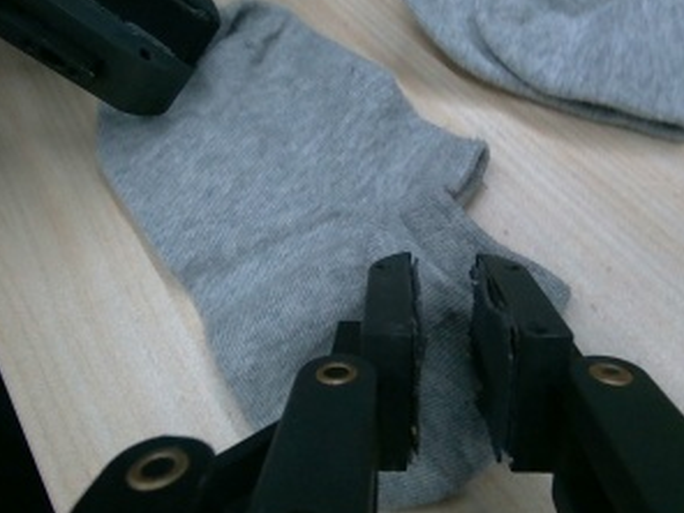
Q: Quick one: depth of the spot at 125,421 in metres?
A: About 0.123 metres
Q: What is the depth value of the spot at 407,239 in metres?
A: About 0.105 metres
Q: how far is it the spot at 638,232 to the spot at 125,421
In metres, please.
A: About 0.131 metres
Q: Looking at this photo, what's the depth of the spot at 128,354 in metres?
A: About 0.130 metres
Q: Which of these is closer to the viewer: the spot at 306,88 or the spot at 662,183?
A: The spot at 662,183
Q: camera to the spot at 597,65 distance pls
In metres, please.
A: About 0.122 metres
